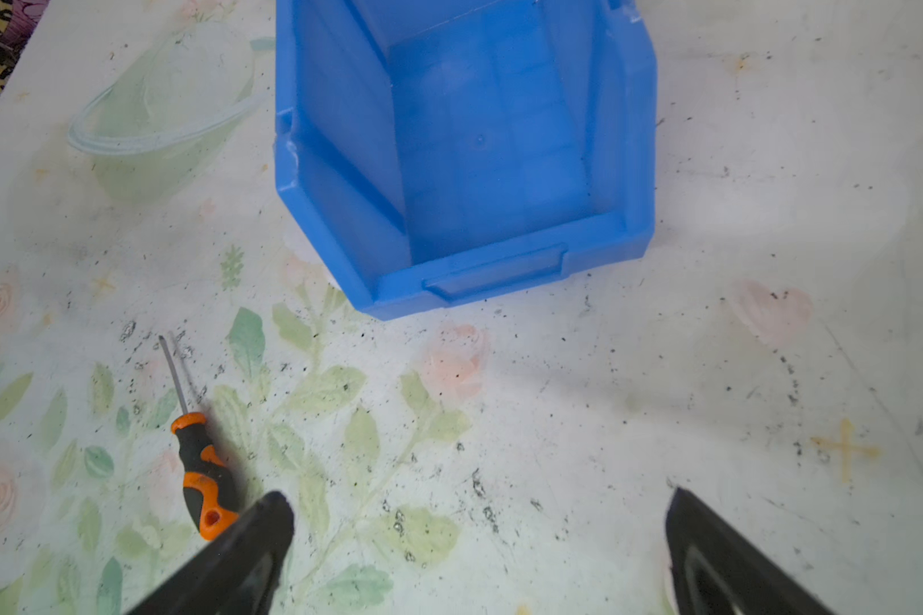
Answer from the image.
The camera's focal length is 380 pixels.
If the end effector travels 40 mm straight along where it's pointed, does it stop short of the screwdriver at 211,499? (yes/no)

Yes.

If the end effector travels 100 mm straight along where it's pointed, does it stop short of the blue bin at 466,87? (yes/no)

Yes.

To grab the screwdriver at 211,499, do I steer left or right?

left

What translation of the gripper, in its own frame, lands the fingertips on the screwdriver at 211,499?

161 mm left / 125 mm down / 96 mm forward.

